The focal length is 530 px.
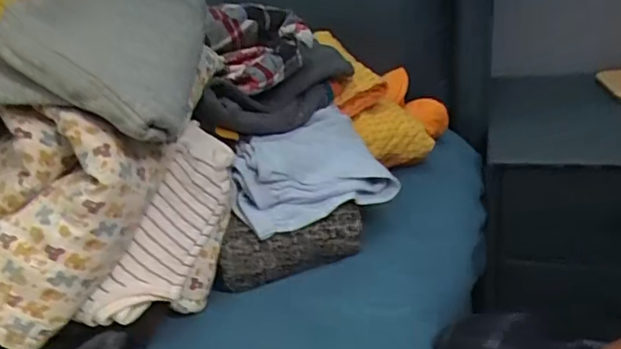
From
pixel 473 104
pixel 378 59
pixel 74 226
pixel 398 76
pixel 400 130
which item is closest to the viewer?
pixel 74 226

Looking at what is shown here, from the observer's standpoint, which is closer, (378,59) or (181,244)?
(181,244)

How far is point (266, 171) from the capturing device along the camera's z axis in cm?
54.4

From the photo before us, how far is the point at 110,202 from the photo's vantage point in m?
0.41

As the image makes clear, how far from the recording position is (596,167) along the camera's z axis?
0.76 m

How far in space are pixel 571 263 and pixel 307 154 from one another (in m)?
0.49

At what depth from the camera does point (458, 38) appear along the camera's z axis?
936mm

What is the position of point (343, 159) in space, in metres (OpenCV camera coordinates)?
(0.037, -0.016, 0.591)

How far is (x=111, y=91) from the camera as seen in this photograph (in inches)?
15.40

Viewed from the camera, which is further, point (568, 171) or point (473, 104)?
point (473, 104)

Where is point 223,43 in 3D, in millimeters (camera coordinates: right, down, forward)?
(-100, -151, 613)

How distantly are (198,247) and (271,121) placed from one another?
7.32 inches

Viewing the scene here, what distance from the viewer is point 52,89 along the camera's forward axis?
391 mm

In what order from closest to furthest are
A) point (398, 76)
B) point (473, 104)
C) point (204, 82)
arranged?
point (204, 82) → point (398, 76) → point (473, 104)

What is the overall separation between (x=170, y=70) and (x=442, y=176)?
473 millimetres

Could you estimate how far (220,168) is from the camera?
20.36 inches

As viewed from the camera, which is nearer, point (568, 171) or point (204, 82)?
point (204, 82)

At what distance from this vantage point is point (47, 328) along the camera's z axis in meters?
0.42

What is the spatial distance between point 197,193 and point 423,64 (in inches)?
25.38

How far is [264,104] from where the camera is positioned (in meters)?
0.61

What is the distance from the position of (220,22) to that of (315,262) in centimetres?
28.7

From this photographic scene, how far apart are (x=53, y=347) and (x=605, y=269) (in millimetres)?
748

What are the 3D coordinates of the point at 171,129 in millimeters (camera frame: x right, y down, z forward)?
(-108, -35, 416)
